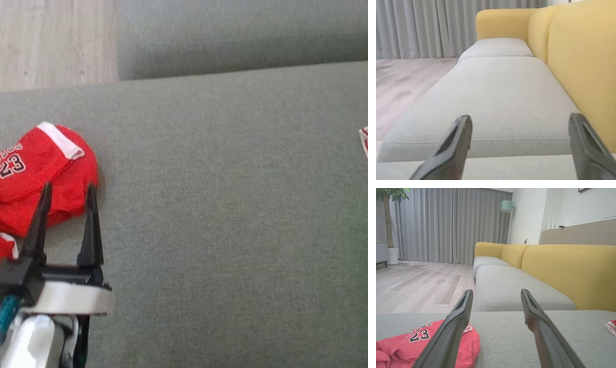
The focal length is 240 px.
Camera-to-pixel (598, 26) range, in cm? 67 cm
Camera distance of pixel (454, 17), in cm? 361 cm
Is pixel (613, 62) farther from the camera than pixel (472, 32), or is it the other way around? Pixel (472, 32)
